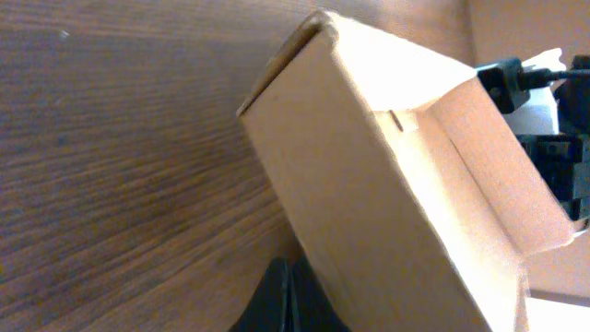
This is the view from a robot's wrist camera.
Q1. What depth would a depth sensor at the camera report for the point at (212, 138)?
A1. 14.5 cm.

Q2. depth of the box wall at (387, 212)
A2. 8.5 cm.

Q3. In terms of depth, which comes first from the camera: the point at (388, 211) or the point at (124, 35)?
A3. The point at (388, 211).

